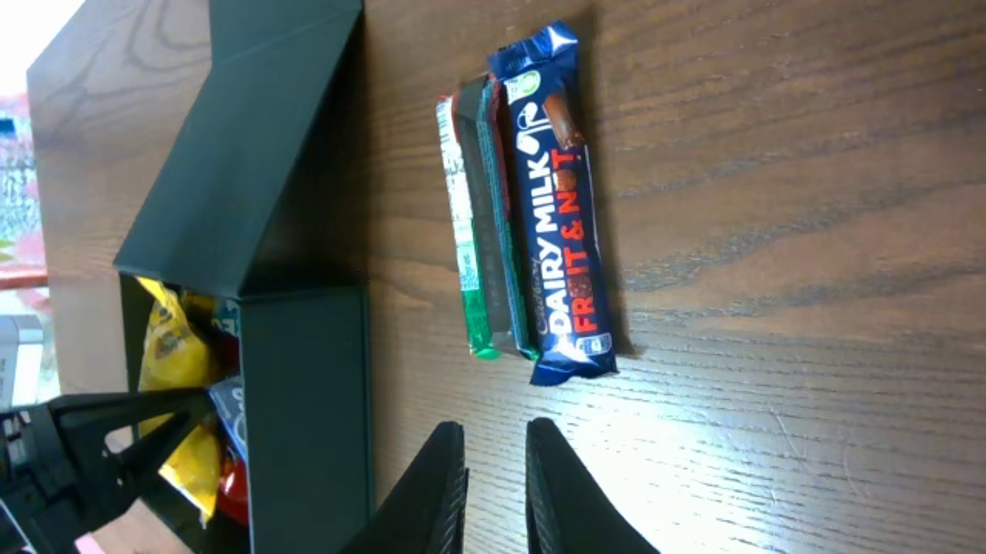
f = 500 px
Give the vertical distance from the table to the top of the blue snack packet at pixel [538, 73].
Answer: approx. 0.9 in
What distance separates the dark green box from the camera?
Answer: approx. 11.2 in
